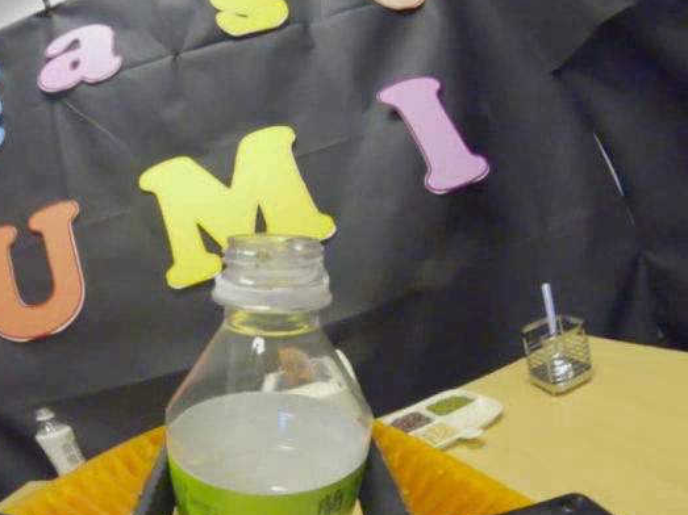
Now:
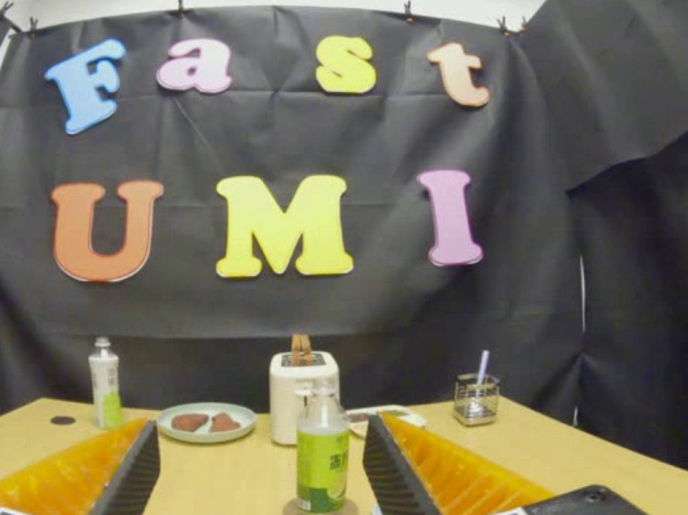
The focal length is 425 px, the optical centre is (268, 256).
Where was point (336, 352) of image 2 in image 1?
[345, 341]
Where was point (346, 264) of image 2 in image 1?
[326, 227]
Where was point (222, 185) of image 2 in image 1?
[146, 179]
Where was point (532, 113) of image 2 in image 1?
[478, 3]
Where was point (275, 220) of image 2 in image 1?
[220, 199]
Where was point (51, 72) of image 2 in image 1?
out of view
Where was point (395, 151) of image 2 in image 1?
[339, 78]
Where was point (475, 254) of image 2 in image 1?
[480, 167]
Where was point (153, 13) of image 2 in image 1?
[20, 22]
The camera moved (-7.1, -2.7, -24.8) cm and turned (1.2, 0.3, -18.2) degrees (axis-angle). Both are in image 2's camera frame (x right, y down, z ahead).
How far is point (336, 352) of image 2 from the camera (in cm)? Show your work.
Same point in image 1: (345, 341)
Lens distortion: too large to triangulate
Depth ≈ 97.1 cm
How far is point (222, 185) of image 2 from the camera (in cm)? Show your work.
Same point in image 1: (146, 179)
Lens distortion: too large to triangulate
Depth ≈ 104.9 cm
